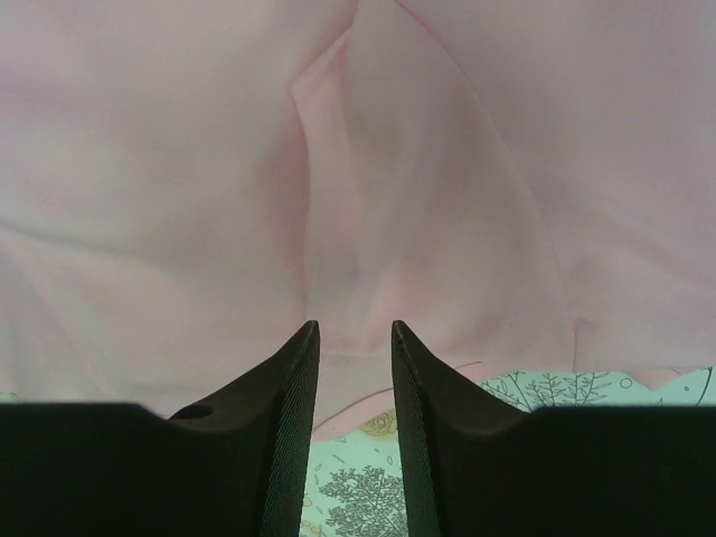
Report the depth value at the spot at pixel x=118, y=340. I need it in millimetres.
253 millimetres

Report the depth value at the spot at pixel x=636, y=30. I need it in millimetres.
155 millimetres

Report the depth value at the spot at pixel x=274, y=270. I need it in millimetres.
218 millimetres

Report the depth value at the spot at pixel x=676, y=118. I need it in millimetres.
165 millimetres

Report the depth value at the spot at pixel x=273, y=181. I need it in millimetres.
198 millimetres

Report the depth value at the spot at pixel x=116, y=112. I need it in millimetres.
192 millimetres

